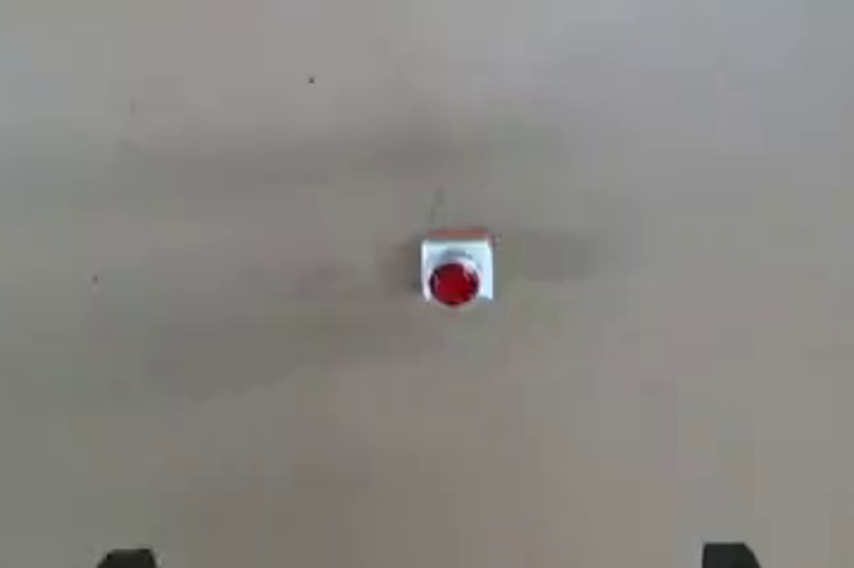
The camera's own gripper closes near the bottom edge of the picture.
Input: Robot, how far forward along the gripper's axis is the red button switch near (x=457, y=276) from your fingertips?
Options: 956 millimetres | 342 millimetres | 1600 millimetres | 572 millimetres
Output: 342 millimetres
